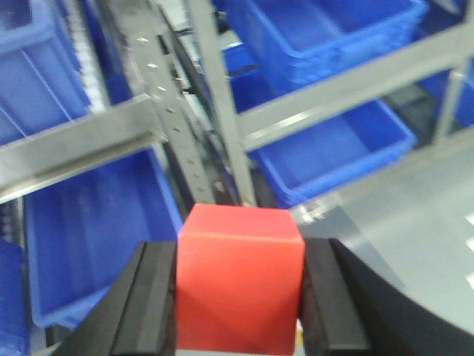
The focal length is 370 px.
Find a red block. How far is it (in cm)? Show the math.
Location: (239, 278)
Edge pixels: (176, 275), (300, 283)
Span in the image = √((300 − 176)² + (283 − 275)²) = 124 px
Actual span ≈ 3.3 cm
Depth = focal length × actual span ÷ span in the image = 370 × 3.3 ÷ 124 = 9.8 cm
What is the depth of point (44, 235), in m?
0.987
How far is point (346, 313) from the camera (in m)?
0.080
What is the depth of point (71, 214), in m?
1.116
